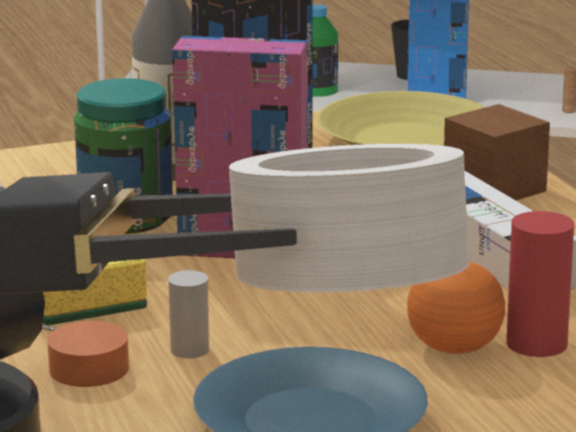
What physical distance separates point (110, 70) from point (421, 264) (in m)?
3.280

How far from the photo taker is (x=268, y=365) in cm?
115.7

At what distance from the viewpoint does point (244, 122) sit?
1.313 meters

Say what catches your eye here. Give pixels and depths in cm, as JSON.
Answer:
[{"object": "cylinder", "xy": [189, 314], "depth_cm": 118.7}]

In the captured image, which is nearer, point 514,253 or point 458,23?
point 514,253

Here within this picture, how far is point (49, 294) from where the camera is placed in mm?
1238

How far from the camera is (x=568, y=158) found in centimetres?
344.9

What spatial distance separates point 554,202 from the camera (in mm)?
1457

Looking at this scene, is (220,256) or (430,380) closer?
(430,380)

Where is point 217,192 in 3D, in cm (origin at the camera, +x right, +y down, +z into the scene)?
(-5.1, -1.7, 133.5)

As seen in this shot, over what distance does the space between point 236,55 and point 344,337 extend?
8.63 inches

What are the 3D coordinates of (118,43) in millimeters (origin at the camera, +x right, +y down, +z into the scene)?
(-386, -392, 4180)

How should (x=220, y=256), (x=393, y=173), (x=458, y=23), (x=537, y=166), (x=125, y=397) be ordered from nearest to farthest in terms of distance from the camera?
(x=393, y=173) → (x=125, y=397) → (x=220, y=256) → (x=537, y=166) → (x=458, y=23)

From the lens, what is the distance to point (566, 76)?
2902mm

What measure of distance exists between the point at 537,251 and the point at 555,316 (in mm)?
48

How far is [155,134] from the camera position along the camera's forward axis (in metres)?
1.375

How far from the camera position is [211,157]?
1.326 m

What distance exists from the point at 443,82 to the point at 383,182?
2221 millimetres
